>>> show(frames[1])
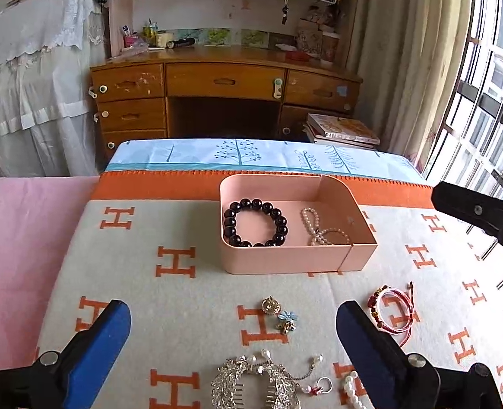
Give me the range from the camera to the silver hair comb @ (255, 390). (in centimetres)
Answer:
19.2 centimeters
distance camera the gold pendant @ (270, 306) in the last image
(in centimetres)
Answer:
25.6 centimeters
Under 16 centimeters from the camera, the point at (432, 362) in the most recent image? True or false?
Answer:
false
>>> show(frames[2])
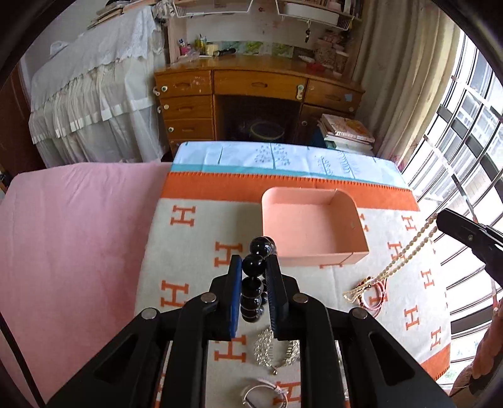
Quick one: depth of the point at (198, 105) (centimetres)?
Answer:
96.8 centimeters
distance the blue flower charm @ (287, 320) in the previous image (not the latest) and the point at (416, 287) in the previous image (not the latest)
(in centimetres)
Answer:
19.3 centimeters
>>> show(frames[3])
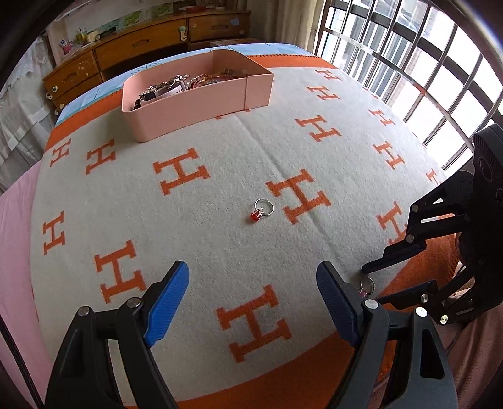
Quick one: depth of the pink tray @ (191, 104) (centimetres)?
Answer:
17.8 centimeters
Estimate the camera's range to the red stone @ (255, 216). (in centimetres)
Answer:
15.3 centimeters
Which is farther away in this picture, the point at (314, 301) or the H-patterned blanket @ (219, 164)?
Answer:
the H-patterned blanket @ (219, 164)
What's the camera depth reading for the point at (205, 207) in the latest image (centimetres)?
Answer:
15.8 centimeters
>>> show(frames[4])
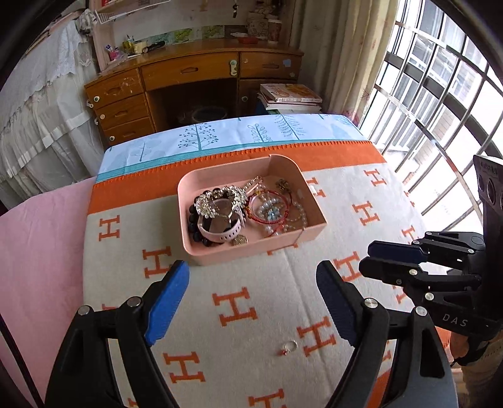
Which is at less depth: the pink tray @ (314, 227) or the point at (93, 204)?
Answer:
the pink tray @ (314, 227)
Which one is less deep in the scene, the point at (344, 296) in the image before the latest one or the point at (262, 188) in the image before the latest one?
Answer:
the point at (344, 296) in the image before the latest one
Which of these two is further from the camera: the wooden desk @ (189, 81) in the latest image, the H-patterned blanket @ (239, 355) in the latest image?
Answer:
the wooden desk
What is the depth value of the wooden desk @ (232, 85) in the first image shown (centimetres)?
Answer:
102.7 centimeters
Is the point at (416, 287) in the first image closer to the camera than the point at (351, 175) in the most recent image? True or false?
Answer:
true
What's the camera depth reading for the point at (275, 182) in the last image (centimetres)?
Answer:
30.6 centimeters
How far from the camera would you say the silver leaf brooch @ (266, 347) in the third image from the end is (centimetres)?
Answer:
22.9 centimeters
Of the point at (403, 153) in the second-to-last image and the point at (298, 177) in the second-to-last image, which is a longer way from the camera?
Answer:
the point at (403, 153) in the second-to-last image
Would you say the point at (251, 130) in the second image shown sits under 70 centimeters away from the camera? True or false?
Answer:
false
